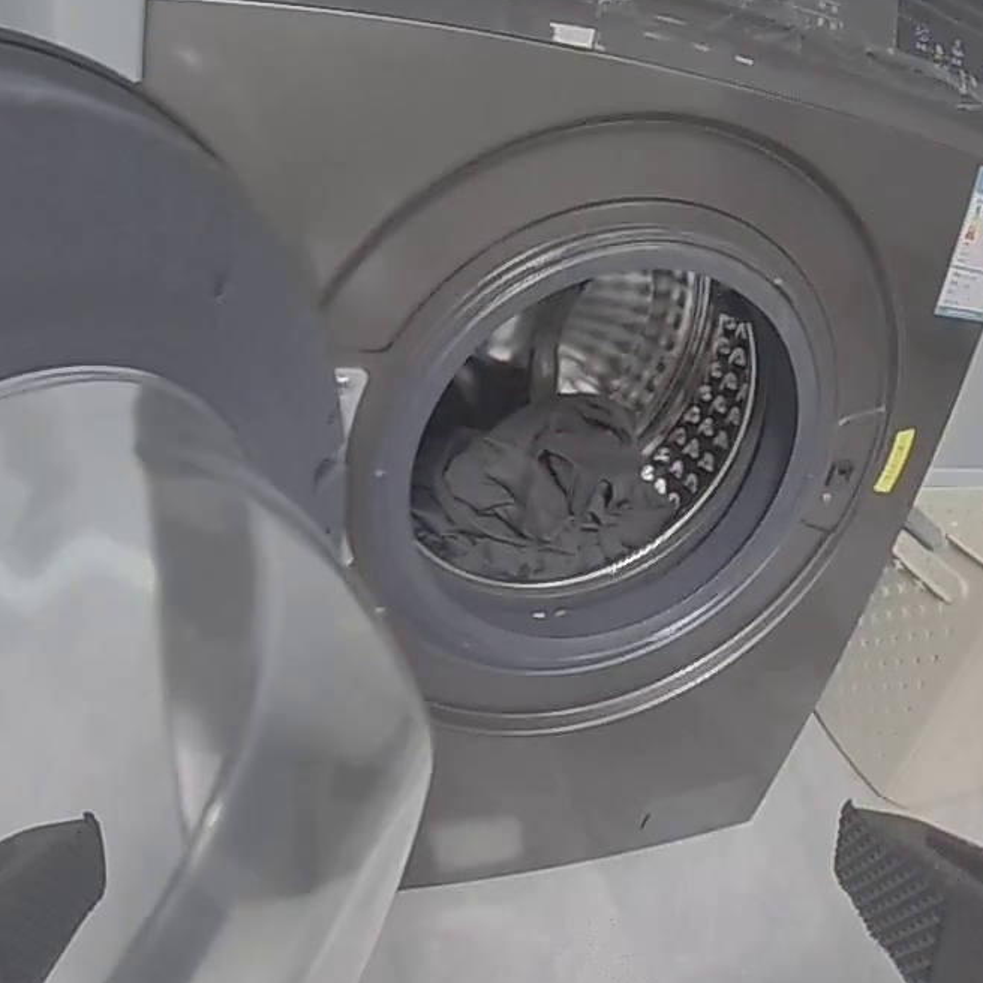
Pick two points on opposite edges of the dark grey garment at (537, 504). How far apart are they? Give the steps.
True span ≈ 14.9 cm
Endpoints: (501, 421), (569, 576)
Apparent span = √((569 − 501)² + (576 − 421)²) = 169 px
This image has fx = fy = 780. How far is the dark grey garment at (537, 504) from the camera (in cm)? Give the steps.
Distance from the camera = focal length × true span ÷ apparent span = 780 × 14.9 ÷ 169 = 68.8 cm
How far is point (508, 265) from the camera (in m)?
0.42
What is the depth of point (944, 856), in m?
0.07
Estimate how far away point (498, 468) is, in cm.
67.3
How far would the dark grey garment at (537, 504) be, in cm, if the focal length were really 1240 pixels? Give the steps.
Distance from the camera = focal length × true span ÷ apparent span = 1240 × 14.9 ÷ 169 = 109.3 cm
